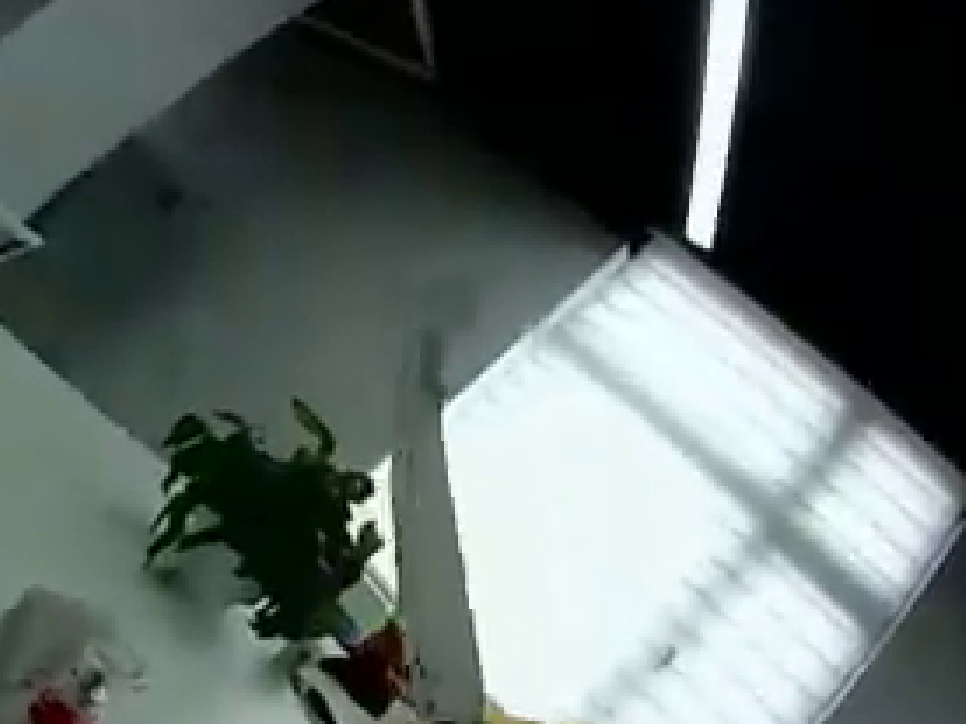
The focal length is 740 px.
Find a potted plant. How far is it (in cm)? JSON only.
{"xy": [253, 508], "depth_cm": 99.8}
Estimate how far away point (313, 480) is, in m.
1.061
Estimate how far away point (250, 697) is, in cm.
93.5
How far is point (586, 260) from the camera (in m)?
2.991
